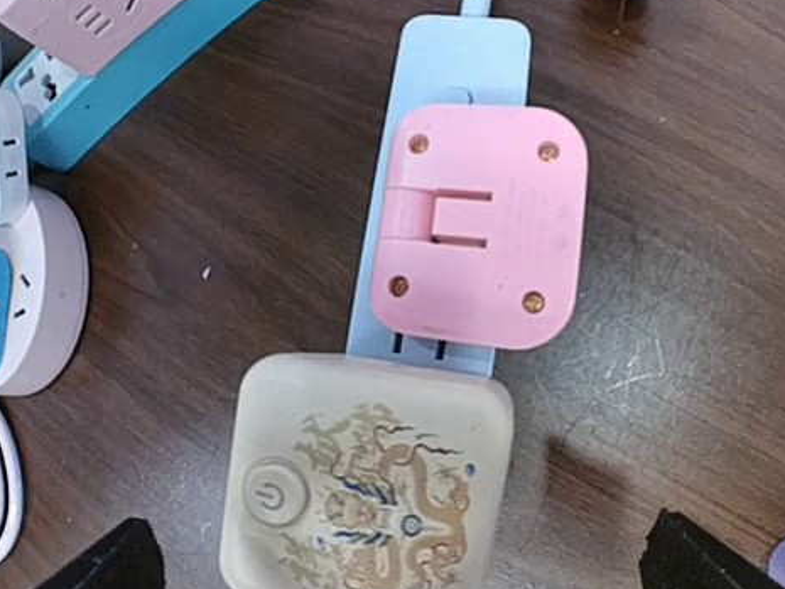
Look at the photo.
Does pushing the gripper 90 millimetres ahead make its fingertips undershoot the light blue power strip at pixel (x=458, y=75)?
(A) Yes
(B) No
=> A
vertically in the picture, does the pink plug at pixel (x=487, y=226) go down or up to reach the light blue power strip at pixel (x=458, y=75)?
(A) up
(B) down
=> A
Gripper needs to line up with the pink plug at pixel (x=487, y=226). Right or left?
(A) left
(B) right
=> B
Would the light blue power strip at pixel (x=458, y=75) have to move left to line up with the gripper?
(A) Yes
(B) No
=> A
